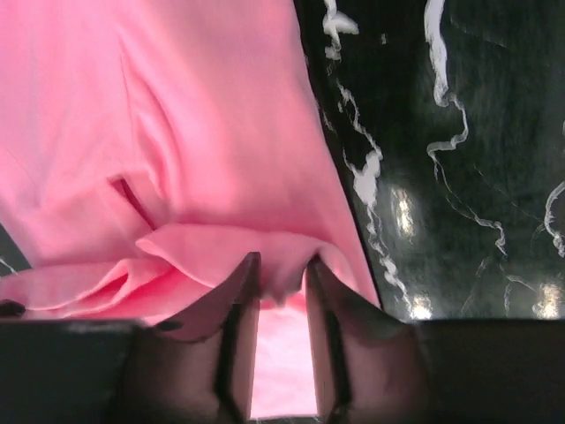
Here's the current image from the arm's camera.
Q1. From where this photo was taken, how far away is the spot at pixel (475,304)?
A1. 0.193 meters.

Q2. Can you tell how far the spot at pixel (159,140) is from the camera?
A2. 0.168 meters.

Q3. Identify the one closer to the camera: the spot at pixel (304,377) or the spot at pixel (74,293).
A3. The spot at pixel (74,293).

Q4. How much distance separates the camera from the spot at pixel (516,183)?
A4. 0.155 meters.

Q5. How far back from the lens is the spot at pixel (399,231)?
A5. 0.179 meters.

